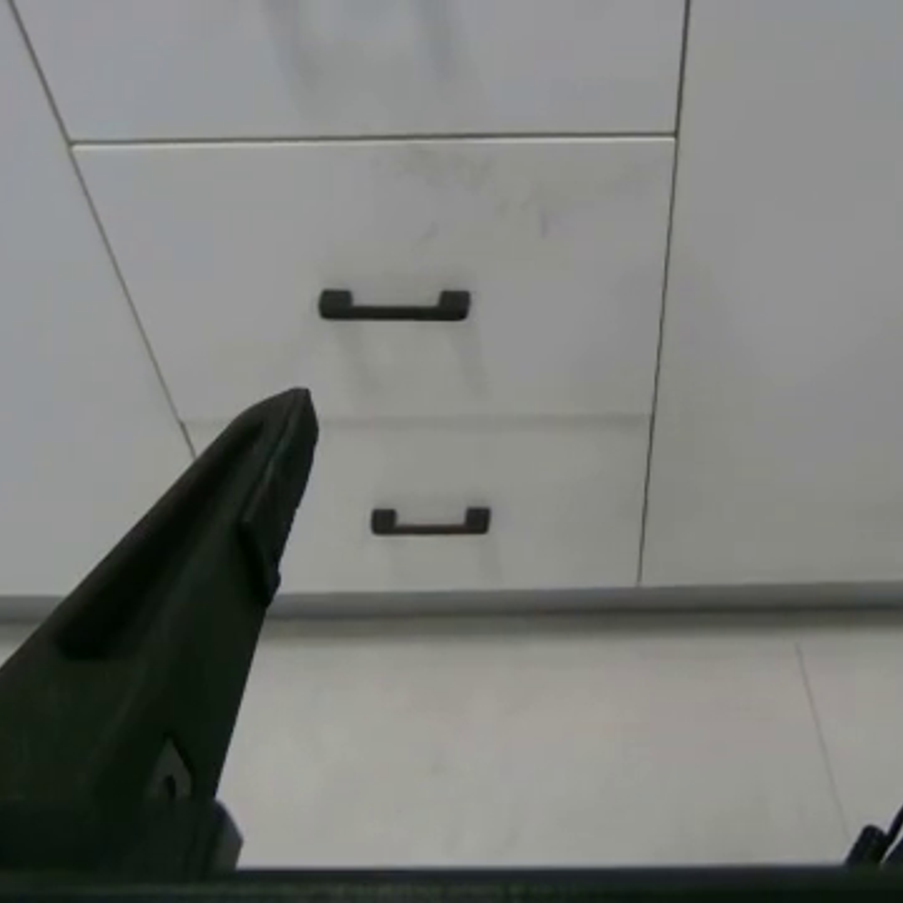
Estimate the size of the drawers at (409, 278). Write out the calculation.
True size ≈ 36.1 cm
Edges: (129, 285), (661, 273)
Size in pixels = sqrt((661 - 129)^2 + (285 - 273)^2) = 532 px
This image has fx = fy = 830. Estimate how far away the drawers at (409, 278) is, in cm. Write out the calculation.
Depth = focal length * true size / size in pixels = 830 * 36.1 / 532 = 56.3 cm
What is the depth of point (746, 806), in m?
0.74
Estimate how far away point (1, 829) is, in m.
0.07
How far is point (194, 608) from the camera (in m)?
0.09
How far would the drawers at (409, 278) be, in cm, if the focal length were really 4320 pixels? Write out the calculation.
Depth = focal length * true size / size in pixels = 4320 * 36.1 / 532 = 293.1 cm
